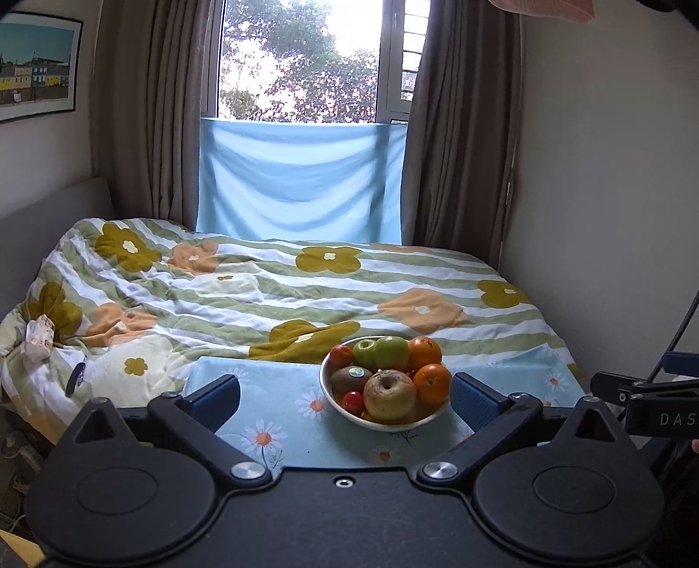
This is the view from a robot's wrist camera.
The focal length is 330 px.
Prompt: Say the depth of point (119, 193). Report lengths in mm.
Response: Close to 1371 millimeters.

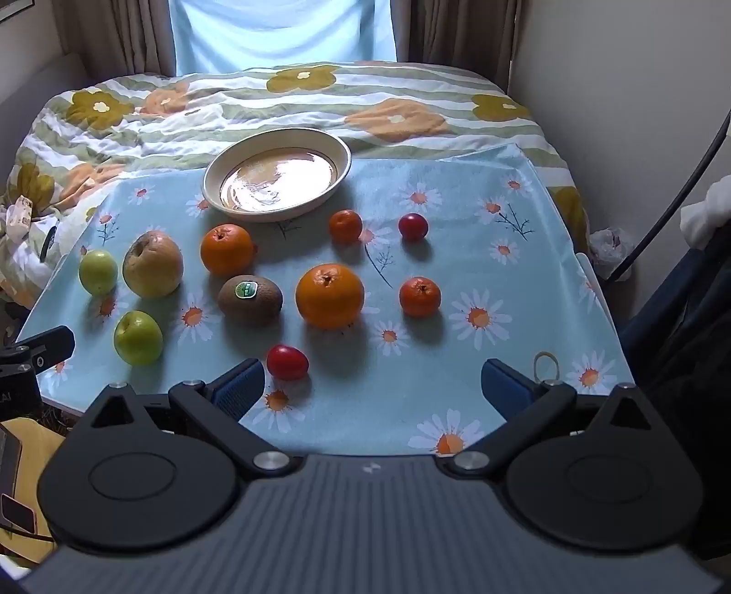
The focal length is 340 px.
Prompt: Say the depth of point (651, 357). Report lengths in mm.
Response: Close to 349 millimeters.

